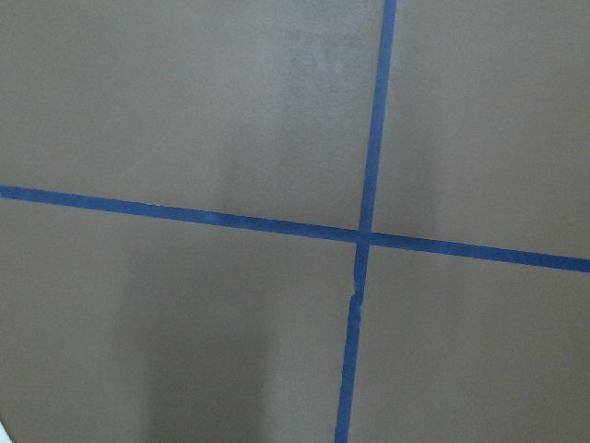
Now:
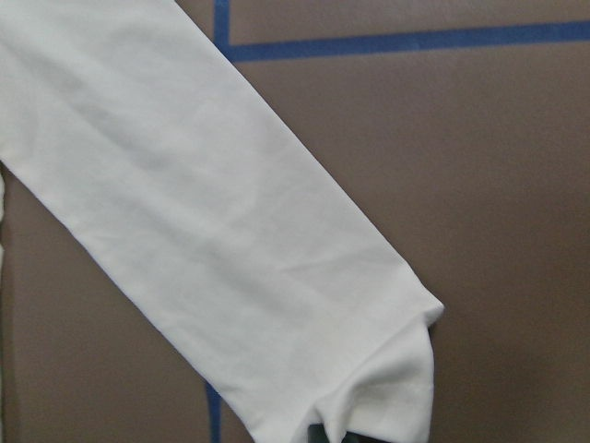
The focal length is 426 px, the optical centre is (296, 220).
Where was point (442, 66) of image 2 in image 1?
[13, 210]
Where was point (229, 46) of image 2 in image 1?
out of view
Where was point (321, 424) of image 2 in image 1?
out of view
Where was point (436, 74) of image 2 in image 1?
[8, 214]
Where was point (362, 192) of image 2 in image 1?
out of view
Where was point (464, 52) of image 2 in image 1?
[27, 202]
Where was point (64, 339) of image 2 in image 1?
out of view
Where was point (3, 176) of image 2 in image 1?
out of view
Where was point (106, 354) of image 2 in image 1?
out of view
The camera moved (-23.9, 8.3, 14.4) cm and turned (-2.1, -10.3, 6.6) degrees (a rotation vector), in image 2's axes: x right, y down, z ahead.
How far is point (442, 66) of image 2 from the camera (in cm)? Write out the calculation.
In image 1: (13, 210)
Lens distortion: small
Without the rotation = (13, 210) rotated by (2.1, 10.3, -6.6) degrees = (112, 221)
Shift in x = 112 - 442 = -330 px
Pixels from centre = 112 - 296 = -184 px
Depth = (focal length * move right - pixels from centre * move ahead) / shift = (426 * (-23.9) - (-184) * 14.4) / (-330) = (-10181.4 - (-2649.6)) / (-330) = -7531.8 / (-330) = 22.8 cm
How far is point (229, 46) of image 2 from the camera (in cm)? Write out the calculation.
In image 1: out of view, so can't triangulate
Depth: about 25.0 cm
